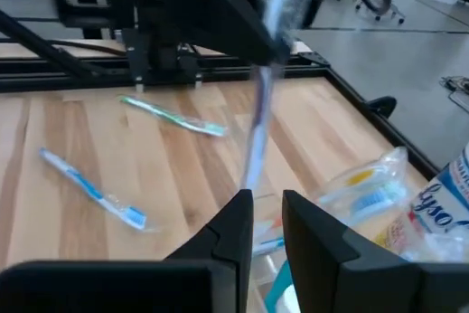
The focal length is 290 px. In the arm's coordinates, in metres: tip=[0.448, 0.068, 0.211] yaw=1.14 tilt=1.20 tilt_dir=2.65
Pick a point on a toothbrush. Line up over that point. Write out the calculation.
Toothbrush: at (129, 213)
Spot straight below the gripper: below the image
Error right in the image ≈ -0.104 m
Error up in the image ≈ 0.128 m
Image right, in the arm's axes = (cos(yaw), sin(yaw)) = (cos(1.14), sin(1.14)) = (0.418, 0.909)
Image up, in the arm's axes = (-sin(yaw), cos(yaw)) = (-0.909, 0.418)
Move = error right · image right + error up · image up = -0.104 · (0.418, 0.909) + 0.128 · (-0.909, 0.418) = (-0.160, -0.041) m
New position = tip + move = (0.448, 0.068) + (-0.160, -0.041) = (0.288, 0.027) m
Distance to move = √((-0.160)² + (-0.041)²) = 0.165 m
Lined up before the move (within 0.02 m)? 0.165 ≥ 0.02, so no
